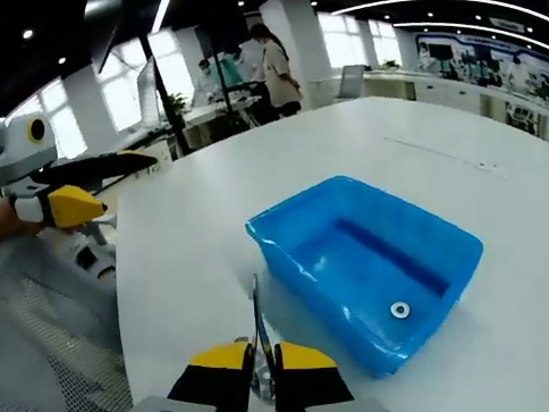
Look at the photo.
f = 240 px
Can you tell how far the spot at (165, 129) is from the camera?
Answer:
684 mm
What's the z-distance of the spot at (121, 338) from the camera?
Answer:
175 mm
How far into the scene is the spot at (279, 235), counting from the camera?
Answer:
230 mm
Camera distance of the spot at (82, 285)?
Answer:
200 mm
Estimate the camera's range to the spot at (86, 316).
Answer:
176 mm
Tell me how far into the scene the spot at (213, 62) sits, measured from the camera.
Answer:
1636 mm
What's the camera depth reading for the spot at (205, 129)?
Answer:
2745 mm
